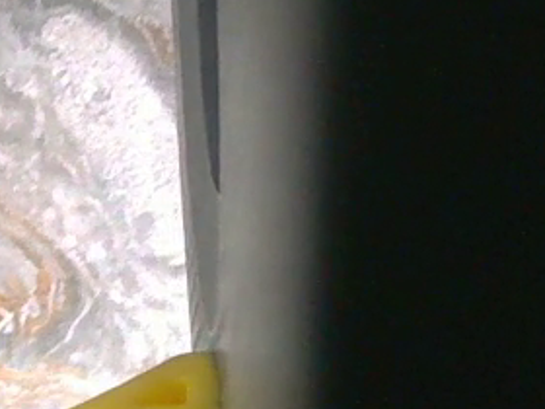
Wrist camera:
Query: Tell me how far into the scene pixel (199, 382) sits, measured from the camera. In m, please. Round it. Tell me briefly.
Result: About 0.08 m from the camera.
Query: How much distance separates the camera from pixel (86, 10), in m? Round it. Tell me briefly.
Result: 0.33 m or so.
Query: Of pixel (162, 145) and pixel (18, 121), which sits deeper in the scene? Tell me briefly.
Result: My answer is pixel (162, 145).
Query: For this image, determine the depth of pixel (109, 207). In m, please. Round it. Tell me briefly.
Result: Somewhere near 0.34 m.
